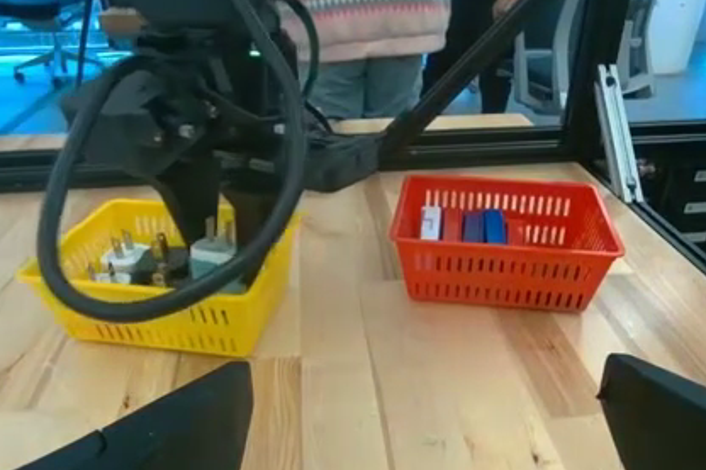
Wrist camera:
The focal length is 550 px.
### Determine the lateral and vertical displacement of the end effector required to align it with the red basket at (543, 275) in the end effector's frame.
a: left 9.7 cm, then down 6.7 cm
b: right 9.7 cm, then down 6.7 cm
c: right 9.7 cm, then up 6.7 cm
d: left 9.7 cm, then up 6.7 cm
b

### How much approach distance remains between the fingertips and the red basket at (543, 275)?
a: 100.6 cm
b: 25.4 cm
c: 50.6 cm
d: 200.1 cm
b

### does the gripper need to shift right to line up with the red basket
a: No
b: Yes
b

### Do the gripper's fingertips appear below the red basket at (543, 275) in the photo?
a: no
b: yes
b

